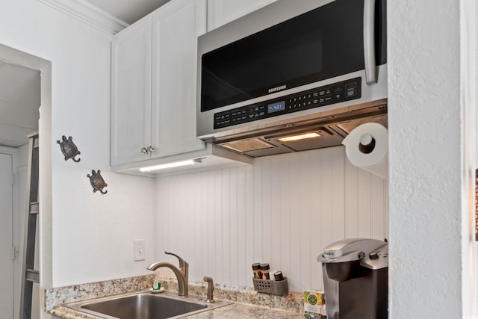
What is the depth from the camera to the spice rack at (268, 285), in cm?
179.5
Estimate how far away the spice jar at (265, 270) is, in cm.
185.2
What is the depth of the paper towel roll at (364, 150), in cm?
115.7
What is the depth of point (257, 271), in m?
1.867
